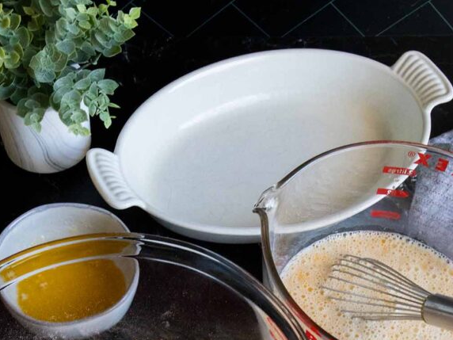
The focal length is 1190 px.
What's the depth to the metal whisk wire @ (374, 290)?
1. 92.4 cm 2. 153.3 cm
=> 1
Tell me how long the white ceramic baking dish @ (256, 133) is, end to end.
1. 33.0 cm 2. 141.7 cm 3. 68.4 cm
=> 1
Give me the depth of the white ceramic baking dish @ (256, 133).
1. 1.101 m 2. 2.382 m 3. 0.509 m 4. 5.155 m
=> 1
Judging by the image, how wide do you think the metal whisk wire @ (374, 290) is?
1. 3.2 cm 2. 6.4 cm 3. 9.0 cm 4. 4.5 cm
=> 4
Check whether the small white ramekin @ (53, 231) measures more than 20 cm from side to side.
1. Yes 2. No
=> 2
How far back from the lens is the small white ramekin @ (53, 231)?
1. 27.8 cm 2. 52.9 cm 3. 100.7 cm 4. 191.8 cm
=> 3
